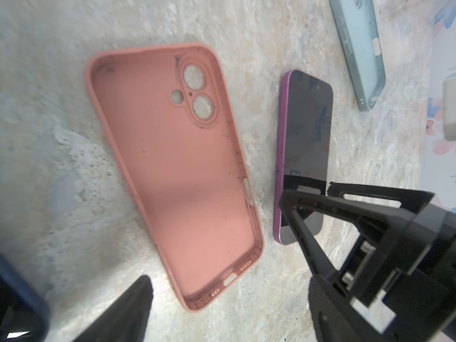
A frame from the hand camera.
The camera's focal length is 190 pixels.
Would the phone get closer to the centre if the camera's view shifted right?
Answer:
Yes
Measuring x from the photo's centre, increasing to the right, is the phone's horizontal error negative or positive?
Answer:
Positive
